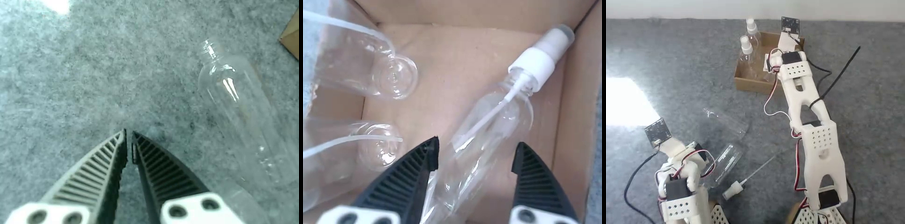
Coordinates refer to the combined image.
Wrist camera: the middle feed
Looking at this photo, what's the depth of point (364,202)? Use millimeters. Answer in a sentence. From the viewpoint of this photo, point (364,202) is 84 mm away.
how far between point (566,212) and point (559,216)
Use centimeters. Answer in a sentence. In the real scene, point (566,212) and point (559,216) are separated by 0.6 cm, point to point.
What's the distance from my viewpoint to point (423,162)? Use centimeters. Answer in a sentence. Seen from the camera, point (423,162) lies at a depth of 11.1 cm.
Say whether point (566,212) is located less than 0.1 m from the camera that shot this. yep
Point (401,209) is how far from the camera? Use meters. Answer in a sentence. The depth of point (401,209) is 0.084 m.
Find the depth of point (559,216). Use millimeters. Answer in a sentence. In this image, the depth of point (559,216) is roughly 76 mm.
